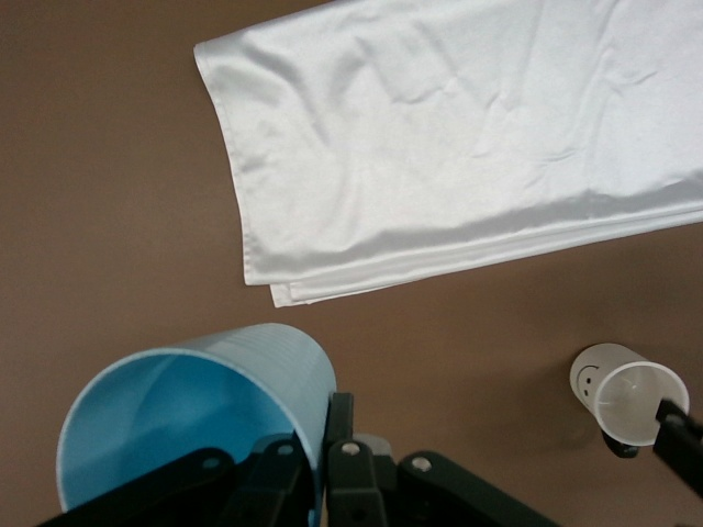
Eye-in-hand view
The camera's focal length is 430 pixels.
Input: What distance is the cup seen at (186, 413) from the camera at?
Output: 18cm.
Input: Report the depth value at the mug seen at (629, 397).
Output: 53cm.
Input: Report the depth difference of the spot at pixel (464, 188) with respect to the spot at pixel (291, 396).
Output: 40cm.
Input: From the camera, how far is the spot at pixel (100, 444)?
Output: 14cm.
Input: Estimate depth: the spot at pixel (533, 376).
Output: 55cm.
